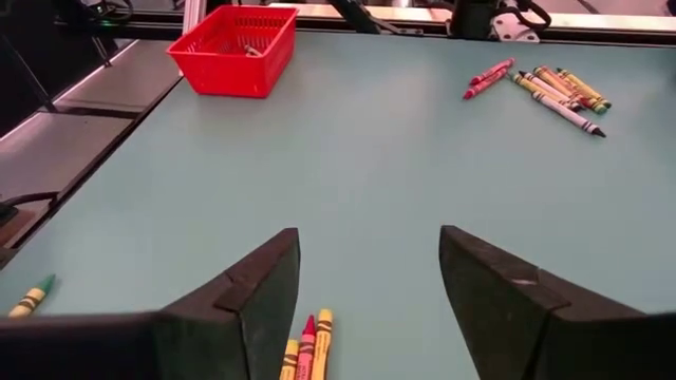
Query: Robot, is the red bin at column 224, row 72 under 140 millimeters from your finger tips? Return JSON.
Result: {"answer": false}
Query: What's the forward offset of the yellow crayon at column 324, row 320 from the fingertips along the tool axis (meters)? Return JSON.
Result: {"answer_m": 0.066}
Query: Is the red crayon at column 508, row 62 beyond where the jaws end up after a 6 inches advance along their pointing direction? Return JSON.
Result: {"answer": true}
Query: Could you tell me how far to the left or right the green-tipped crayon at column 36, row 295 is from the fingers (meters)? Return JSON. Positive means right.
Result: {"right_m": -0.204}
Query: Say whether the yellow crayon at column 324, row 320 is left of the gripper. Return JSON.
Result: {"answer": true}
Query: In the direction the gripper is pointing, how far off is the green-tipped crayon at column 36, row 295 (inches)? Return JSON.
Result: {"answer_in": 3.3}
